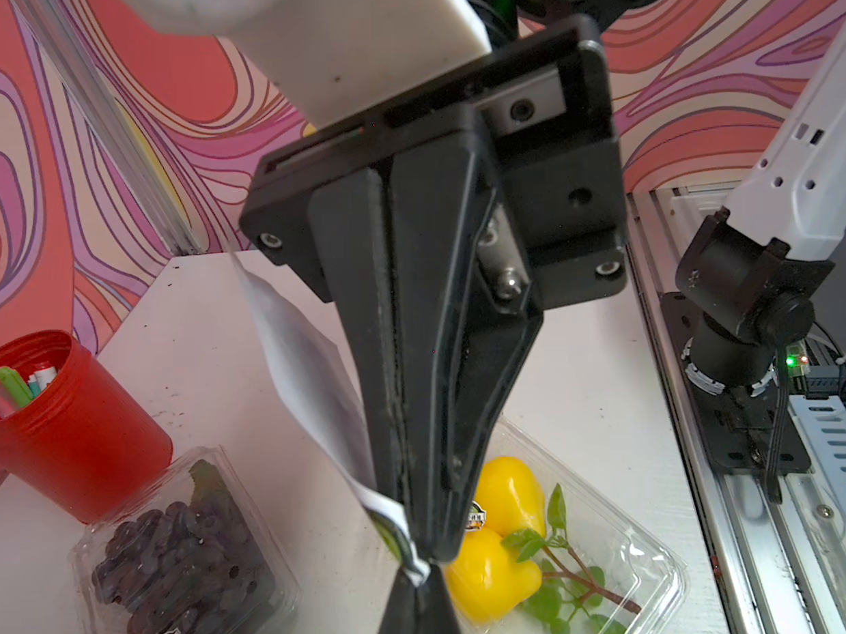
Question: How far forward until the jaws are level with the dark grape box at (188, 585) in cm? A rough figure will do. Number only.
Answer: 15

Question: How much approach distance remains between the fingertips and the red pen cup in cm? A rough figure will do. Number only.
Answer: 26

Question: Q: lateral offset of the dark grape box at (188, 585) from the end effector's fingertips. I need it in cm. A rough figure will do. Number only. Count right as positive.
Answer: -16

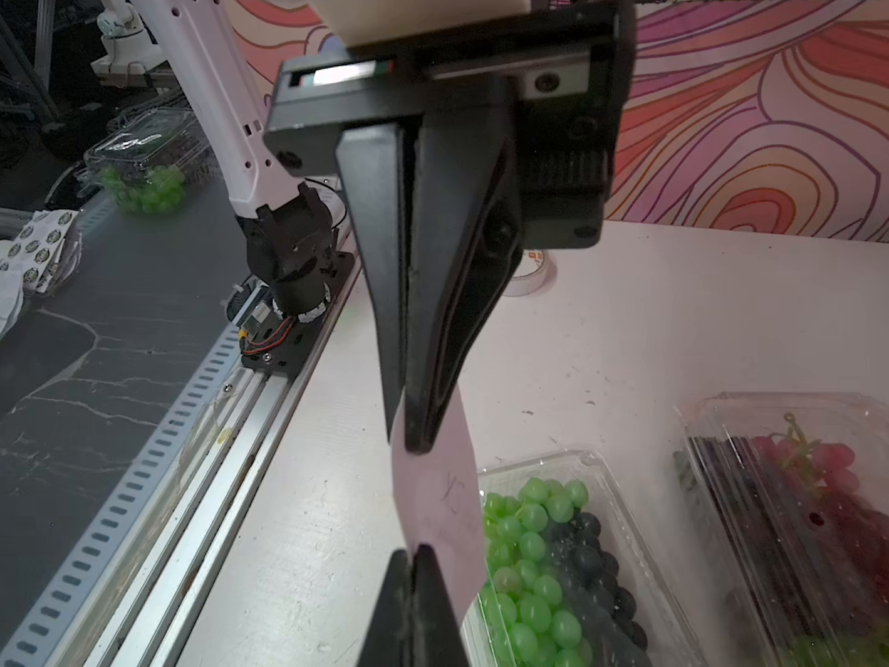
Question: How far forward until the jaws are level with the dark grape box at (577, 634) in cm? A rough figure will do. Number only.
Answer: 9

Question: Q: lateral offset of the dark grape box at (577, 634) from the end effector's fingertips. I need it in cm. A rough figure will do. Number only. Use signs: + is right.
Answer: 10

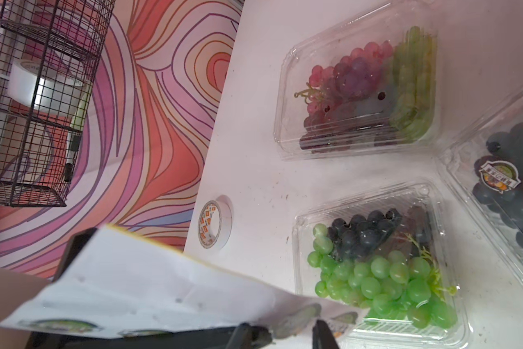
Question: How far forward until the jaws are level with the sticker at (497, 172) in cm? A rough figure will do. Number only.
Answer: 12

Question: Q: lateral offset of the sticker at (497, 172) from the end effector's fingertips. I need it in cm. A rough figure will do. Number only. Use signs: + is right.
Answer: 16

